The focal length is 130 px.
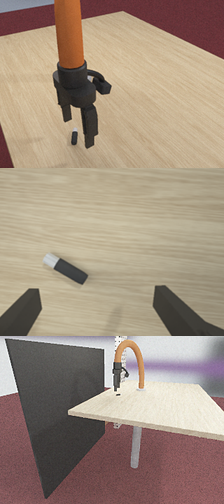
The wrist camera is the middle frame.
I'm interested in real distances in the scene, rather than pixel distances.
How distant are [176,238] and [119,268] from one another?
73 mm

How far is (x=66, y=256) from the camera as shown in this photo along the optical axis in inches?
6.20

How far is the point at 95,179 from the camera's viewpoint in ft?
0.455

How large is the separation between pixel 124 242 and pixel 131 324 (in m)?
0.118

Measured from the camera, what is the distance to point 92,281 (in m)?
0.168

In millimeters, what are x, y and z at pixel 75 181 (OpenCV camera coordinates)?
(-39, -73, 138)

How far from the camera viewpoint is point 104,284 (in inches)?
6.71

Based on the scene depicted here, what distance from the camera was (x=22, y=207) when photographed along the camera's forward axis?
0.458ft

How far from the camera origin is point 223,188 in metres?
0.151

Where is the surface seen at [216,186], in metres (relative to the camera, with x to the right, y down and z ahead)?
(0.102, -0.065, 0.149)

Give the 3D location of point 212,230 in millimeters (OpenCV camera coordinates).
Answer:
(108, -23, 161)

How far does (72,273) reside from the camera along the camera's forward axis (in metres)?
0.150

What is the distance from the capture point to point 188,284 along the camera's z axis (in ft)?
0.582

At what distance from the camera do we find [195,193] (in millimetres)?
150
